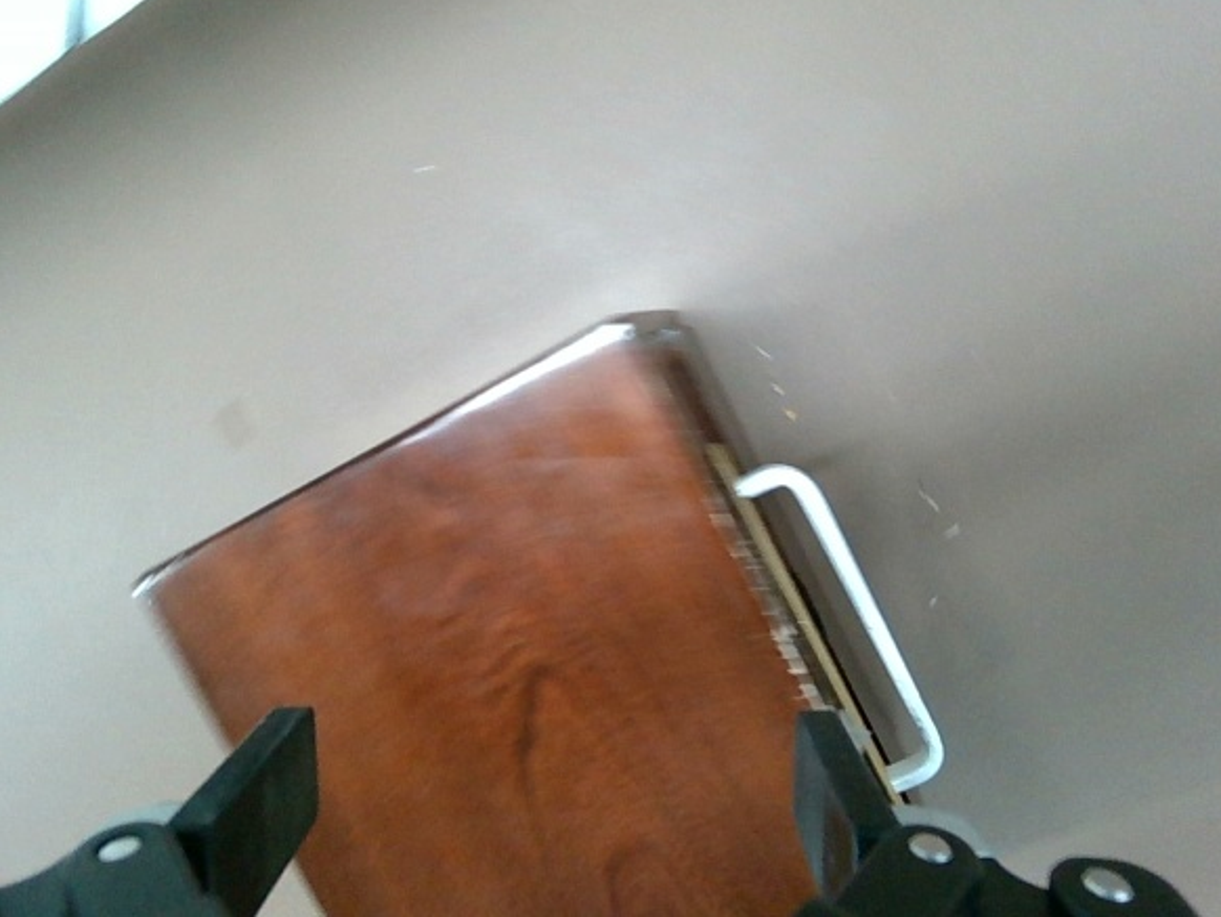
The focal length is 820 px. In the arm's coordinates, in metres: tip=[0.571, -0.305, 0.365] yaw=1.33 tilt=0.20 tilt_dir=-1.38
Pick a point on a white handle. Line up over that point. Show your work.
White handle: pixel (917, 769)
Going straight down, the gripper lands at: (658, 506)
Offset right in the picture ≈ 0.114 m
Offset up in the picture ≈ -0.137 m
Picture right, in the arm's axes = (cos(yaw), sin(yaw)) = (cos(1.33), sin(1.33)) = (0.238, 0.971)
Picture up, in the arm's axes = (-sin(yaw), cos(yaw)) = (-0.971, 0.238)
Move = offset right · picture right + offset up · picture up = 0.114 · (0.238, 0.971) + (-0.137) · (-0.971, 0.238) = (0.160, 0.078) m
New position = tip + move = (0.571, -0.305) + (0.160, 0.078) = (0.731, -0.227) m
Length of the move = √(0.160² + 0.078²) = 0.178 m
Lined up to begin with (within 0.02 m)? 0.178 ≥ 0.02, so no
